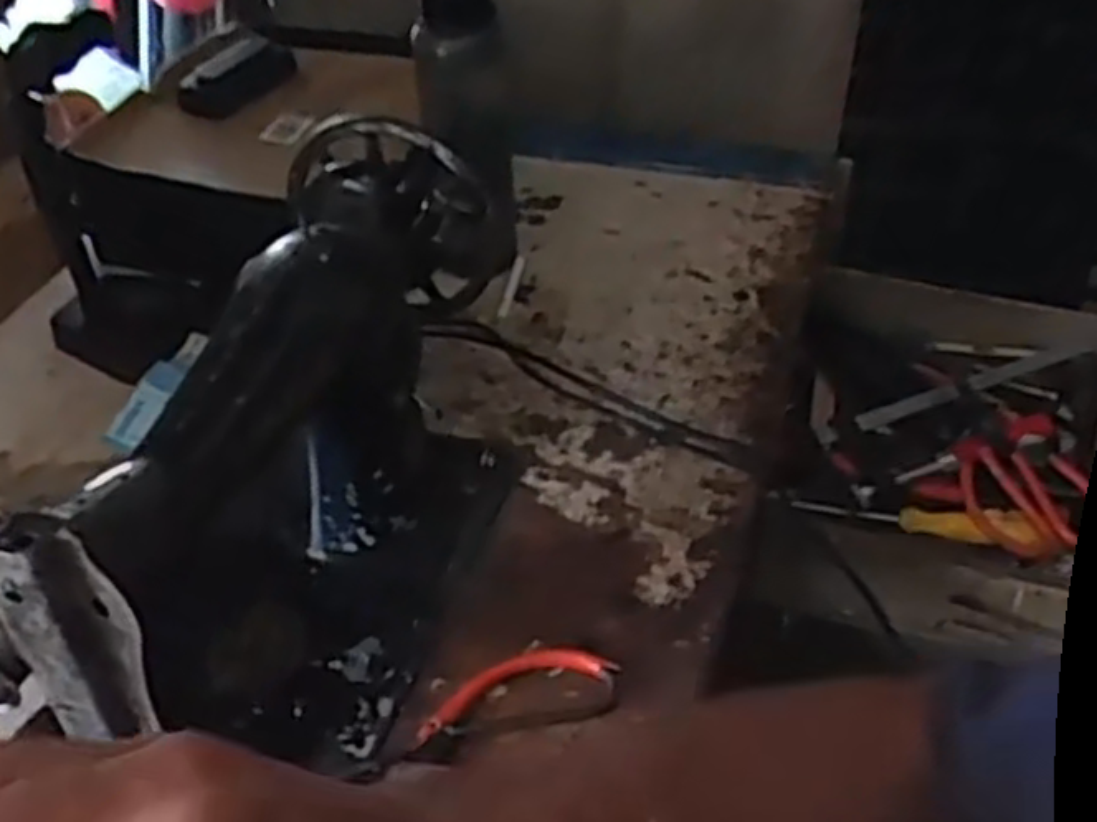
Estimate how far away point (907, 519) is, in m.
0.792
